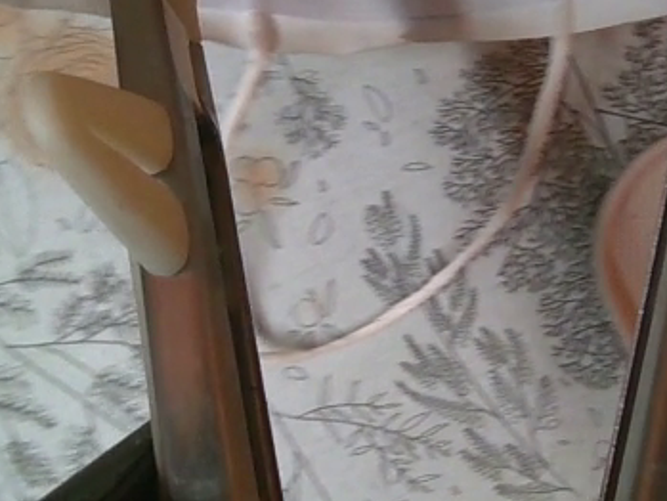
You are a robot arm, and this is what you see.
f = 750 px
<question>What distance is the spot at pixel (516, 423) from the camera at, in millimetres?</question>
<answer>Approx. 219 mm</answer>
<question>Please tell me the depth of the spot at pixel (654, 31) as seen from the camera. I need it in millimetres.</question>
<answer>Approx. 200 mm</answer>
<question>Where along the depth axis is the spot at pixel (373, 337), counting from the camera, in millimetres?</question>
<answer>Approx. 215 mm</answer>
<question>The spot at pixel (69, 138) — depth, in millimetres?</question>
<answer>Approx. 75 mm</answer>
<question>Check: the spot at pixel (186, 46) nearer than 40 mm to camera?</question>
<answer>No</answer>
